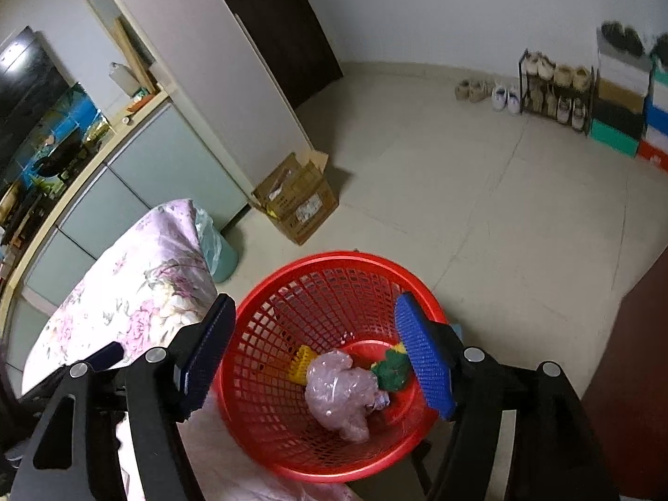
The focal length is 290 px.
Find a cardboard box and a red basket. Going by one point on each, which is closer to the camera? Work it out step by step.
Cardboard box: at (295, 197), depth ~ 110.3 cm
Red basket: at (327, 302), depth ~ 31.0 cm
Comparison: 31.0 < 110.3
Closer to the camera: red basket
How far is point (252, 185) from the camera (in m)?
1.150
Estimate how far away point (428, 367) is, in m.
0.083
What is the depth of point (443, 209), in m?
1.026
